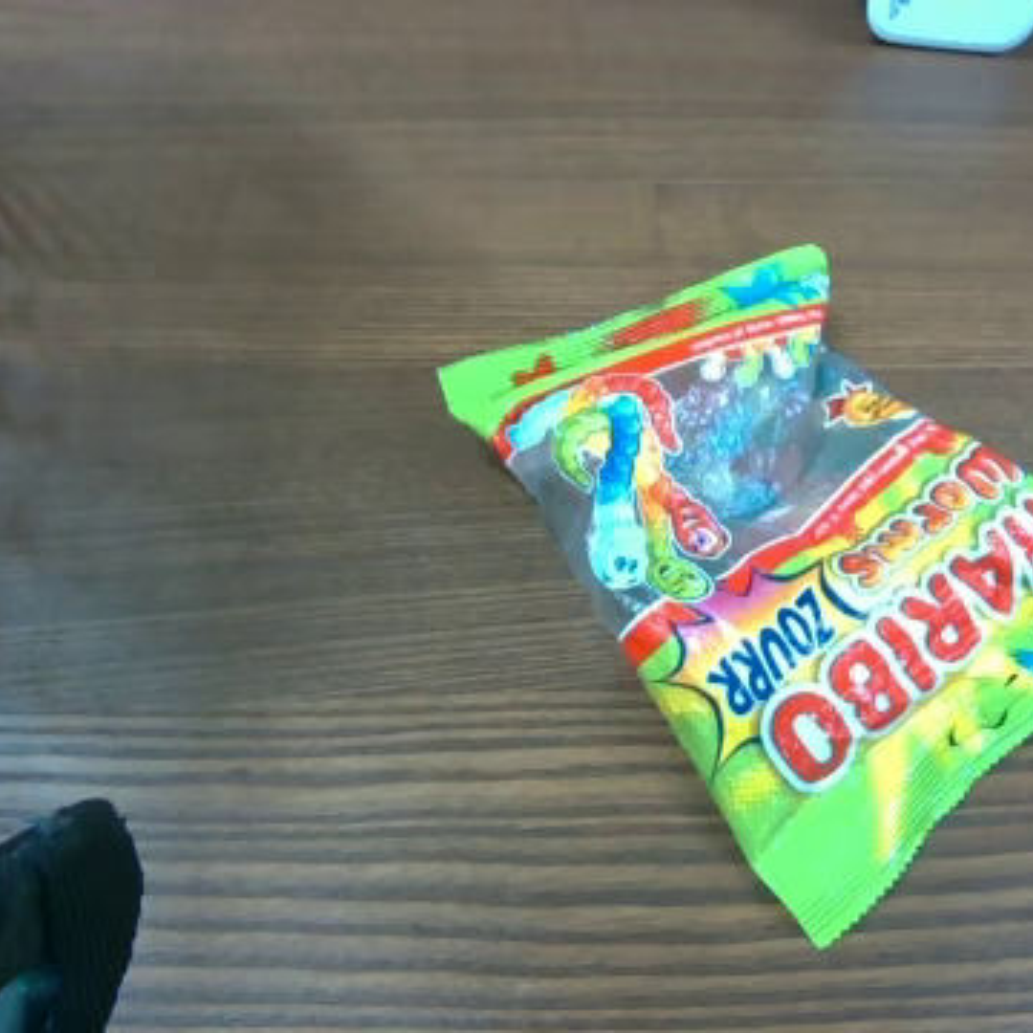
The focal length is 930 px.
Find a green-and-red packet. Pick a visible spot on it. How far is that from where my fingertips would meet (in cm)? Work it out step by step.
Where the fingertips would meet: pixel (606, 848), depth ≈ 9.5 cm
Green-and-red packet: pixel (865, 598), depth ≈ 23.9 cm
Forward = object depth - fingertip depth = 23.9 - 9.5 = 14.4 cm
Right of the fingertips ≈ 6.5 cm
Down from the fingertips ≈ -1.3 cm
Distance = sqrt(forward^2 + right^2 + down^2) = sqrt(14.4^2 + 6.5^2 + (-1.3)^2) = 15.9 cm
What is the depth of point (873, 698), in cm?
23.4
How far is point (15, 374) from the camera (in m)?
0.29
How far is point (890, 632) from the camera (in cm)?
23.8
